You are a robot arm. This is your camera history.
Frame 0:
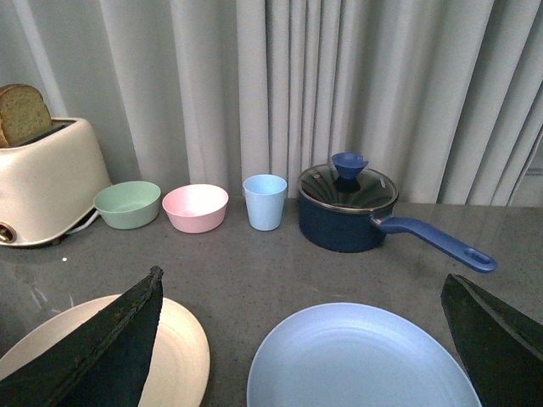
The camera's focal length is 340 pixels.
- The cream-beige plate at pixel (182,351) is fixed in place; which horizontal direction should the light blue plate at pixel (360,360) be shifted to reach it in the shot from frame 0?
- left
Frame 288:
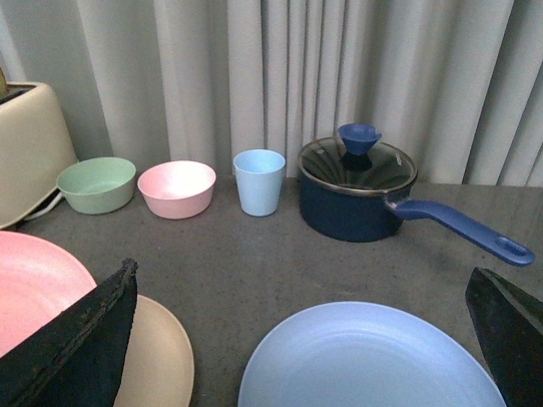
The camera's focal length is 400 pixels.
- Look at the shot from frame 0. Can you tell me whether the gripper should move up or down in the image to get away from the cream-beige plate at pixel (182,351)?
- up
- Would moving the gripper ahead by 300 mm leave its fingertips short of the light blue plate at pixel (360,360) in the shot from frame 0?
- no
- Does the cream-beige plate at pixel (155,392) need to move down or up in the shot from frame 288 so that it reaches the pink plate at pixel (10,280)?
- up
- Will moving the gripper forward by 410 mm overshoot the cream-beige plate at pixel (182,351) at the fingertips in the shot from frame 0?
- yes
